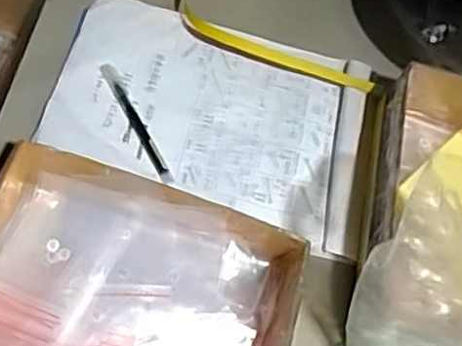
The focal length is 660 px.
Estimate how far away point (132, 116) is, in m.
0.62
